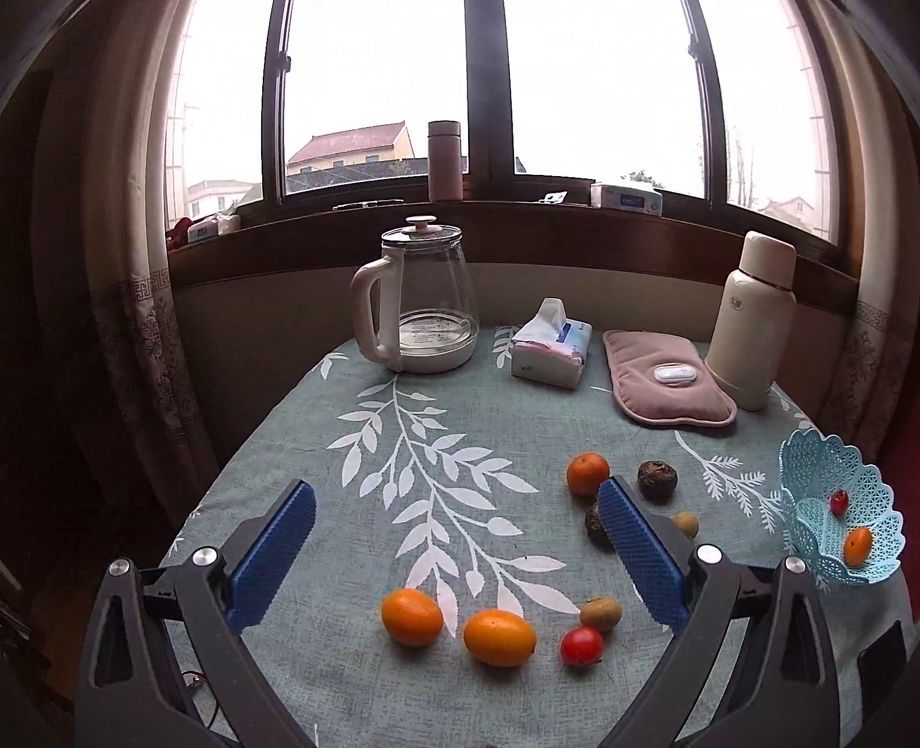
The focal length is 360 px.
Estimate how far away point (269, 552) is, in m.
0.08
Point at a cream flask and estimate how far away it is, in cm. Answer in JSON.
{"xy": [751, 328], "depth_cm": 35.2}
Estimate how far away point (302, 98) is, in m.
0.62
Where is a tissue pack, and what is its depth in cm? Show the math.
Position in the image: (551, 344)
Edge pixels: (515, 333), (588, 349)
Apparent span = √((588 − 515)² + (349 − 333)²) = 75 px
Physical span ≈ 10.1 cm
Depth = focal length × physical span ÷ apparent span = 360 × 10.1 ÷ 75 = 48.5 cm
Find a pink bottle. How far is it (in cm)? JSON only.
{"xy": [444, 161], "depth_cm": 55.5}
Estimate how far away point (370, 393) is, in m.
0.44
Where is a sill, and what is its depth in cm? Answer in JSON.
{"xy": [575, 216], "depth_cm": 56.2}
